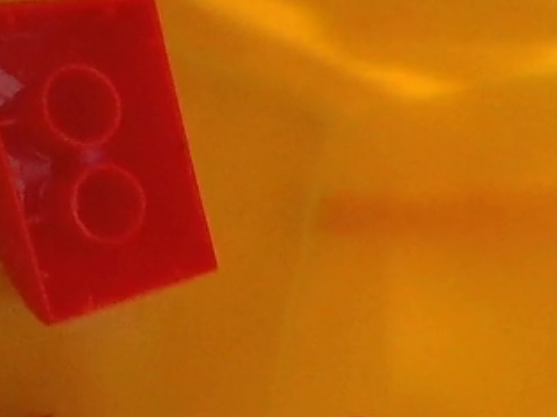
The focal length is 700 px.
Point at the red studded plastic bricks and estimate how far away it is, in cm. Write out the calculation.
Location: (75, 151)
Endpoints: (38, 0), (114, 305)
Apparent span = sqrt((114 - 38)^2 + (305 - 0)^2) = 314 px
Physical span ≈ 4.9 cm
Depth = focal length * physical span / apparent span = 700 * 4.9 / 314 = 10.9 cm
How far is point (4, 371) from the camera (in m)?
0.128
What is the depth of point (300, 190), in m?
0.163
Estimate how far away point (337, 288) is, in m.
0.156
